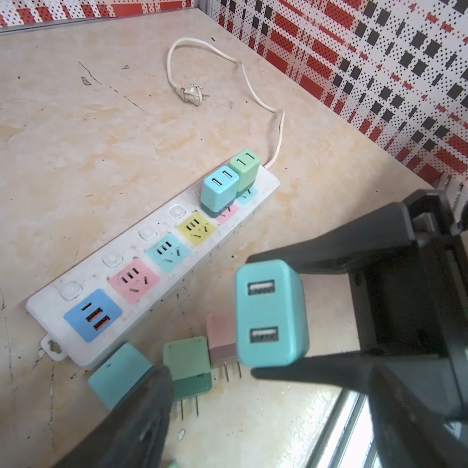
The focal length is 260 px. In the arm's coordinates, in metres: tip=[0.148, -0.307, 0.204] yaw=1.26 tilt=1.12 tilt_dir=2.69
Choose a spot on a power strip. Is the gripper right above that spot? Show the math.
Power strip: pixel (89, 275)
Where the gripper would land: (212, 416)
Error right in the image ≈ -0.133 m
Error up in the image ≈ 0.102 m
Image right, in the arm's axes = (cos(yaw), sin(yaw)) = (cos(1.26), sin(1.26)) = (0.306, 0.952)
Image up, in the arm's axes = (-sin(yaw), cos(yaw)) = (-0.952, 0.306)
Move = error right · image right + error up · image up = -0.133 · (0.306, 0.952) + 0.102 · (-0.952, 0.306) = (-0.138, -0.095) m
Goal = tip + move = (0.148, -0.307) + (-0.138, -0.095) = (0.010, -0.402) m
Length of the move = √((-0.138)² + (-0.095)²) = 0.168 m
Lined up (within 0.02 m)? 0.168 ≥ 0.02, so no
